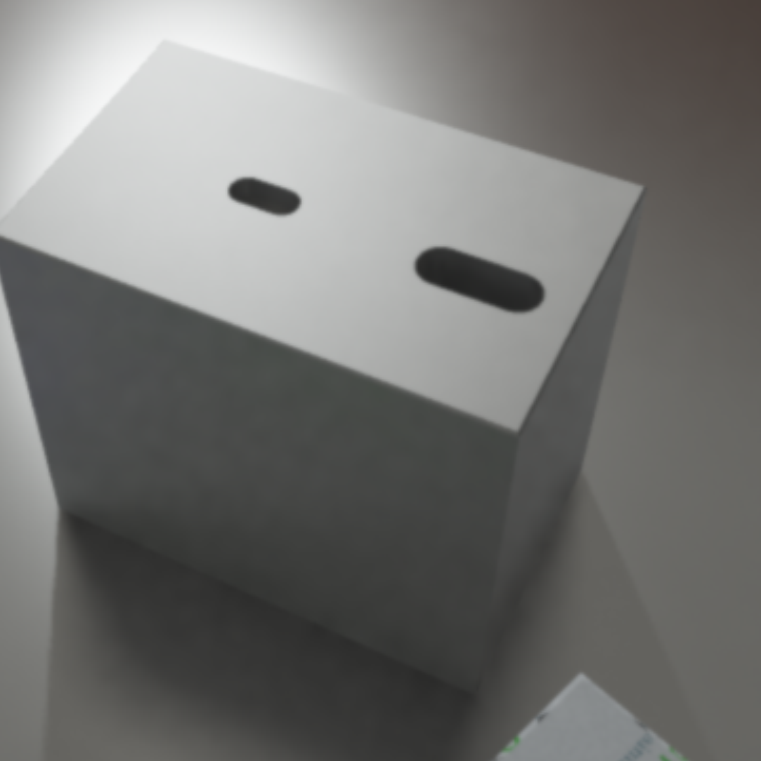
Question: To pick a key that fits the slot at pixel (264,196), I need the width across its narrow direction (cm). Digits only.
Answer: 0.6

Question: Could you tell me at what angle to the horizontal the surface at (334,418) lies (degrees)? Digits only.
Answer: 90

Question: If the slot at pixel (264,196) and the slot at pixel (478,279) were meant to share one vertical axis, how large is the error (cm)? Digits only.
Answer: 3.7

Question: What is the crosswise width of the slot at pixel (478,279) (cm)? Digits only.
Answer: 0.8

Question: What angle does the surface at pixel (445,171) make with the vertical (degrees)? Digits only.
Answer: 90

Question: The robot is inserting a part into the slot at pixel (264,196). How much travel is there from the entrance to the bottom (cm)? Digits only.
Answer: 0.4

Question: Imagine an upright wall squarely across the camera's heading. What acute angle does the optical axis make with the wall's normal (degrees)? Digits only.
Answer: 51

